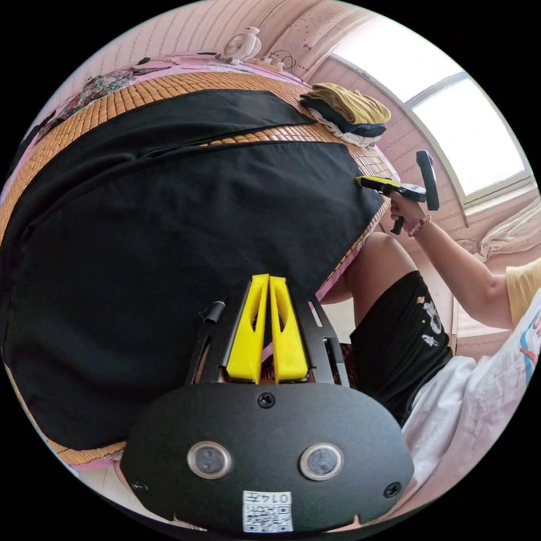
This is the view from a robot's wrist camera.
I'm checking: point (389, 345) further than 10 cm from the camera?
Yep.
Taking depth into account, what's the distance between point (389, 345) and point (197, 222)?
Just about 34.6 cm.
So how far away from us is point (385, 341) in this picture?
Roughly 22.5 cm from the viewpoint.
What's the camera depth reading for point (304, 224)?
Around 21.7 cm.
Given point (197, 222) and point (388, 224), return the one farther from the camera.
The more distant is point (388, 224).
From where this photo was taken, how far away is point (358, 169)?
The depth is 36.4 cm.
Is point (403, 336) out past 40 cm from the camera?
Nope.
